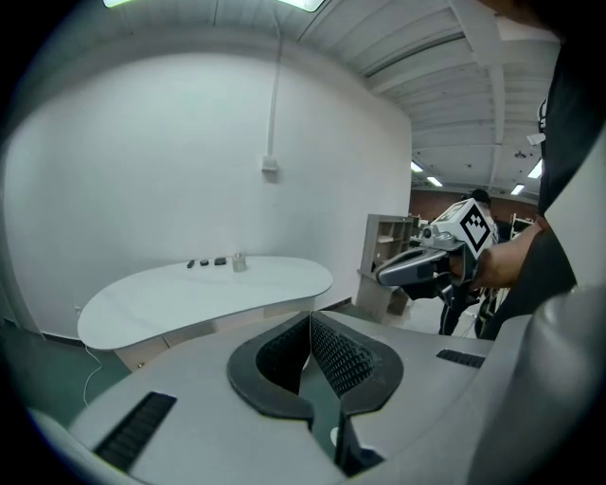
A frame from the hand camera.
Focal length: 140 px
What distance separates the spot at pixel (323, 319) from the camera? 9.4 cm.
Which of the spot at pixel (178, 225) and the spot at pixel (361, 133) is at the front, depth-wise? The spot at pixel (178, 225).
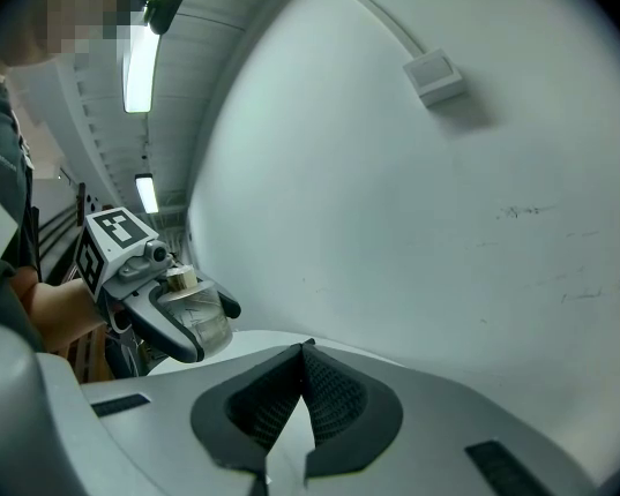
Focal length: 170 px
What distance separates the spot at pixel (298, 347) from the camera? 10.0 cm.
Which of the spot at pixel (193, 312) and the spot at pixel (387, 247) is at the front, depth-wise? The spot at pixel (193, 312).
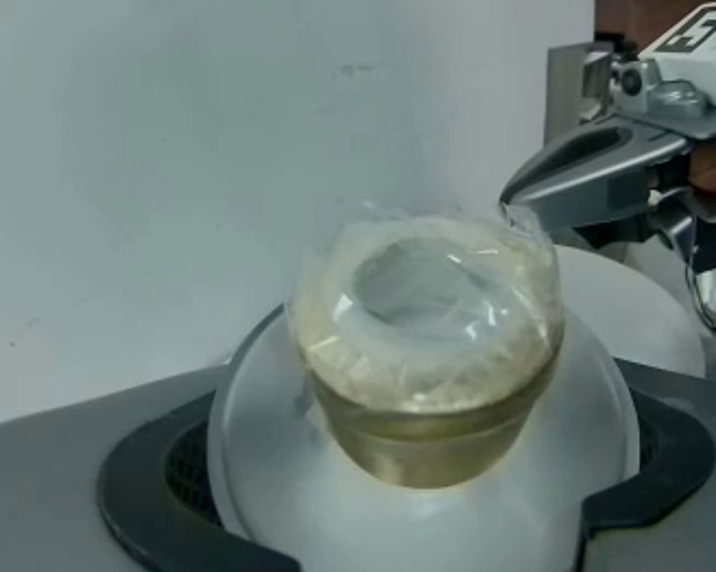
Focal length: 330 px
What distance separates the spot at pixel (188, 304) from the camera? 41.4 cm.
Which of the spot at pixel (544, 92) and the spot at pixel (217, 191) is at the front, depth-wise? The spot at pixel (217, 191).
